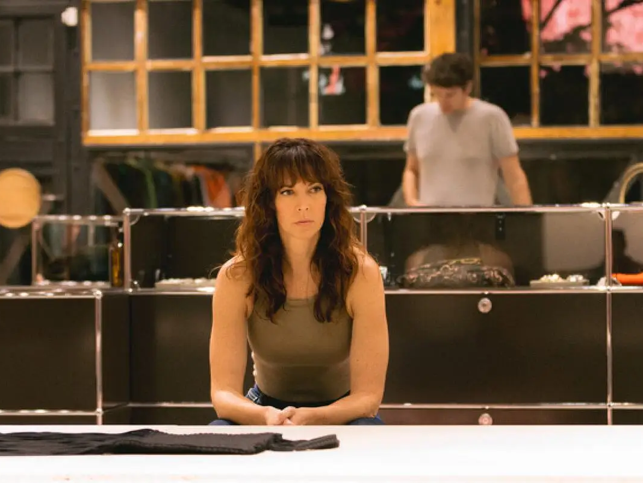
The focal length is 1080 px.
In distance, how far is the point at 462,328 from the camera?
4.37m

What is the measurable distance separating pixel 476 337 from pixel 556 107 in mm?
2437

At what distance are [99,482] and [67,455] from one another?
0.22 metres

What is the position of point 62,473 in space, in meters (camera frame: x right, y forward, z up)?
(-0.40, 1.66, -0.36)

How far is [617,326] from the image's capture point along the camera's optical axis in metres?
4.34

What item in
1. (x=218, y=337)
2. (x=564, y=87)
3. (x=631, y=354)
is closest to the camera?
(x=218, y=337)

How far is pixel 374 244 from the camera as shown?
441cm

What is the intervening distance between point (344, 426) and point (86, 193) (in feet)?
16.3

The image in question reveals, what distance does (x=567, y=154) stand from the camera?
20.9 ft

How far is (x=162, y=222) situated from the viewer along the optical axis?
464cm

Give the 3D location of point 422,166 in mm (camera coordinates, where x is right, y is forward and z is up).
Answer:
(477, 5079, 354)

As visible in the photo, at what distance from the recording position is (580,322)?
435 centimetres

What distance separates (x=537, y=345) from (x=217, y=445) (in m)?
2.71

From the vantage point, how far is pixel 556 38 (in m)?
6.37

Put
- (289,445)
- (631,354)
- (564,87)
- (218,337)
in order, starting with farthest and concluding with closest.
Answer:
(564,87), (631,354), (218,337), (289,445)

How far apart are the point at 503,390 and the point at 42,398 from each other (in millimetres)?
1870

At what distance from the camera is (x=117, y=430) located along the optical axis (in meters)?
2.11

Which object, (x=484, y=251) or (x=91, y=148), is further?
(x=91, y=148)

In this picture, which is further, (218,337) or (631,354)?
(631,354)

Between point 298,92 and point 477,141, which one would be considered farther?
point 298,92

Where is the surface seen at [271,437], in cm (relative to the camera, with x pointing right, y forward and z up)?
(-9, 189, -34)

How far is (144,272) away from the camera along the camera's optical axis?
4626 millimetres

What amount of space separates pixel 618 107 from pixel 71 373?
361 cm
